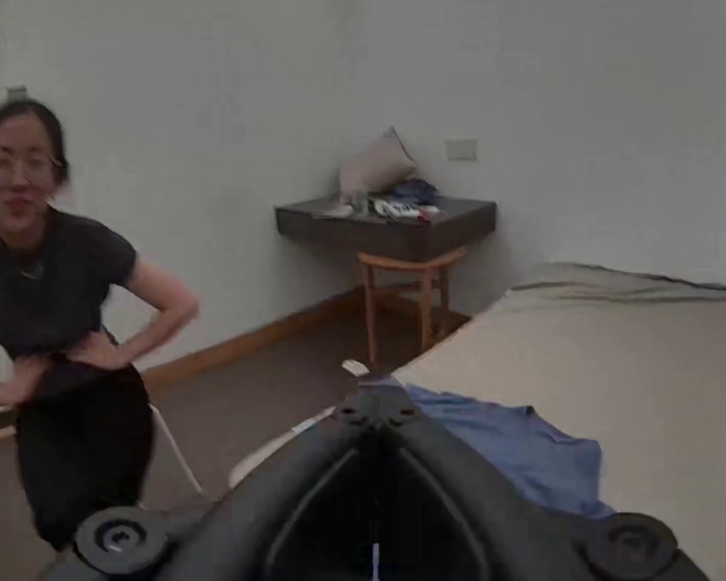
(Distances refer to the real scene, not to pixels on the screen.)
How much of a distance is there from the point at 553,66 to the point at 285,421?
1.81m

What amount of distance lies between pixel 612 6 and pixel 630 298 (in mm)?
1112

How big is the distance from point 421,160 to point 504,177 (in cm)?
47.7

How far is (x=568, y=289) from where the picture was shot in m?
1.18

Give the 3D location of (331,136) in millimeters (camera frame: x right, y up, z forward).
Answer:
(-182, 864, 1970)

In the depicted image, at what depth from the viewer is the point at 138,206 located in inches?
55.38

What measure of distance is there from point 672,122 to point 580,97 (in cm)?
38.9

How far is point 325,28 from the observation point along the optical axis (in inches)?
68.43

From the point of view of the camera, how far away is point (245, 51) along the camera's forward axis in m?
1.51

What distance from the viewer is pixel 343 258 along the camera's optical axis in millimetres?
2244

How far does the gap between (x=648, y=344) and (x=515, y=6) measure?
55.68 inches

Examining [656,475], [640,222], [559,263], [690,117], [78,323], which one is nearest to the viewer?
[656,475]

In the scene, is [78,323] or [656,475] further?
[78,323]

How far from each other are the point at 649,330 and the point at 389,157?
1.35 meters

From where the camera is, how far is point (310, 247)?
206.6 cm

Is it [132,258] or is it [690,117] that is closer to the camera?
[132,258]

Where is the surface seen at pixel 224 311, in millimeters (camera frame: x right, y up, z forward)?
(-705, -122, 1822)

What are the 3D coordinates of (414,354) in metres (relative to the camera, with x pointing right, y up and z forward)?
(0.251, -0.319, 1.803)

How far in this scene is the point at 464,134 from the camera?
1.59 metres

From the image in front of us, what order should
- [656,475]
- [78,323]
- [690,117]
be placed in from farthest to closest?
1. [690,117]
2. [78,323]
3. [656,475]

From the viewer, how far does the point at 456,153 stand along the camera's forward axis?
1.66 meters

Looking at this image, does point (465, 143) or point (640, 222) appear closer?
point (640, 222)

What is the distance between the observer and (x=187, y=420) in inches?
57.08
